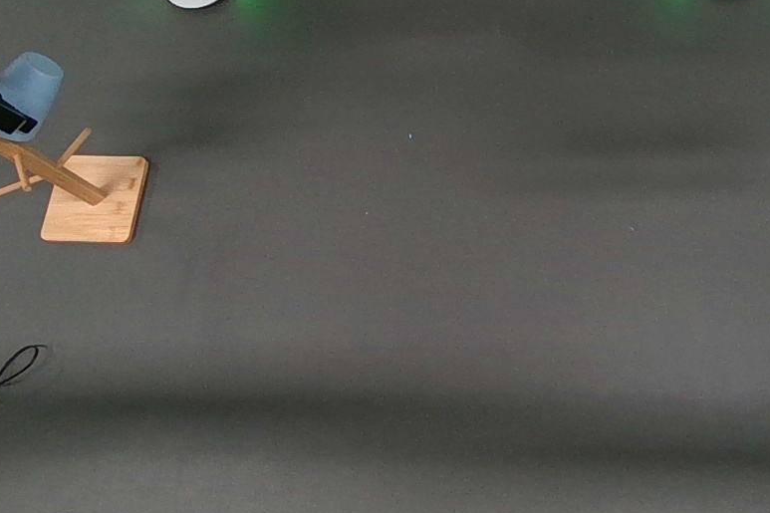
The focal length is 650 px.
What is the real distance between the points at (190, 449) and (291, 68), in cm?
66.8
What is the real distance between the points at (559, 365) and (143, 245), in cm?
71.6
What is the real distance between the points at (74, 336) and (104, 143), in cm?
34.3
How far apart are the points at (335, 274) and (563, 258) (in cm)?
37.7
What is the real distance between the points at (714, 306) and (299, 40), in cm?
86.8
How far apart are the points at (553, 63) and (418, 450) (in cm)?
70.2
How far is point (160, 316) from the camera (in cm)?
105.1
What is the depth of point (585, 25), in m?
1.22
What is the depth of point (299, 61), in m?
1.22
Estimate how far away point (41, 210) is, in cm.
112.4
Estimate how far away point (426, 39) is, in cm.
121.3
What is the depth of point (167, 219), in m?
1.12
